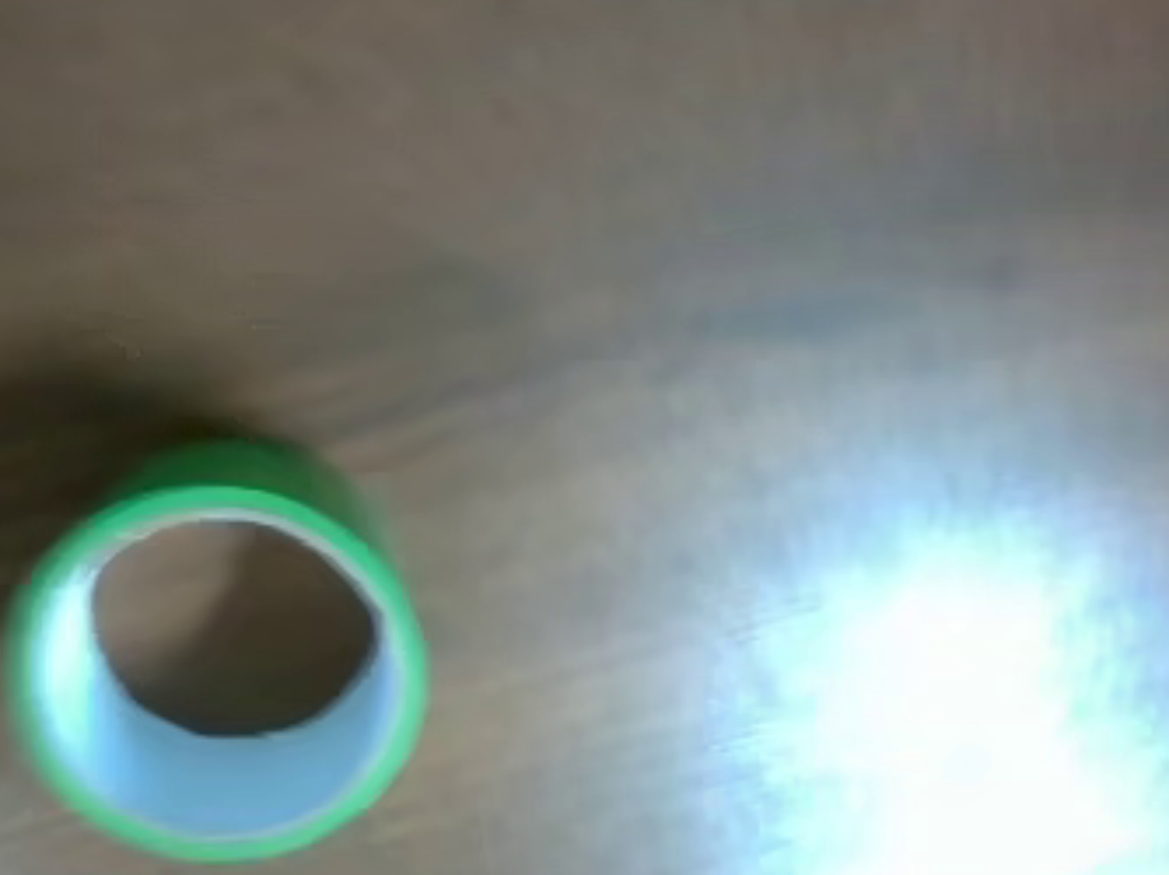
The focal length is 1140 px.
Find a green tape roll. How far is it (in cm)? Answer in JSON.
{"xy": [211, 799], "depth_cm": 28.0}
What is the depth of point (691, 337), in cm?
29.6
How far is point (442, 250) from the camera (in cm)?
28.2
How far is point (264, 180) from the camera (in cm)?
27.2
